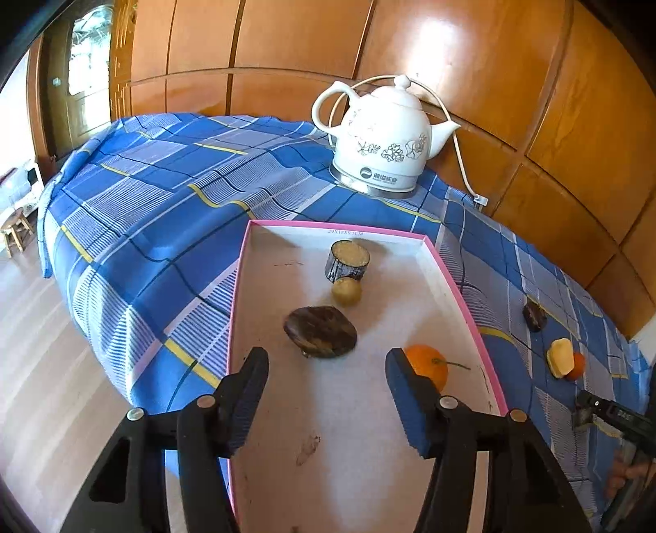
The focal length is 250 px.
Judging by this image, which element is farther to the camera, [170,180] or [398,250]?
[170,180]

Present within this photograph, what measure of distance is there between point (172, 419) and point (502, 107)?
61.5 centimetres

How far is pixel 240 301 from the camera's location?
0.580 feet

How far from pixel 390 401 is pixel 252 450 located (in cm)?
10.0

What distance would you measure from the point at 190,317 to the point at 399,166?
32.8cm

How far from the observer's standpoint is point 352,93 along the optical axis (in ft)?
0.99

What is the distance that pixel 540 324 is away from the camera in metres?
0.24

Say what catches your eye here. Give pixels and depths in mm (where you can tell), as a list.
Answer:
- dark brown fruit (321,331): 157 mm
- small yellow fruit (347,291): 203 mm
- white electric kettle (383,142): 304 mm
- pink-rimmed white box (455,283)
- stem (454,363): 189 mm

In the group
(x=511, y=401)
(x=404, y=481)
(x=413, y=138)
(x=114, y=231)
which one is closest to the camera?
(x=404, y=481)

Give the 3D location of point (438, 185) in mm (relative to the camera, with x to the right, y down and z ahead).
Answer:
(243, -217, 474)

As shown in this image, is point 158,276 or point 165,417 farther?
point 158,276

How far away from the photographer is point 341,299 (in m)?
0.21

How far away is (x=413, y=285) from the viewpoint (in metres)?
0.24

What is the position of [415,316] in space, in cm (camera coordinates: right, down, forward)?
(8.1, 2.8, 21.7)

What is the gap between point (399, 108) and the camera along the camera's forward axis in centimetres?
28.2

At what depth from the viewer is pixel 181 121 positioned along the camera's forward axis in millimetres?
500

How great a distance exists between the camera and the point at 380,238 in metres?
0.25

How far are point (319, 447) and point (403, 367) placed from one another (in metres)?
0.09
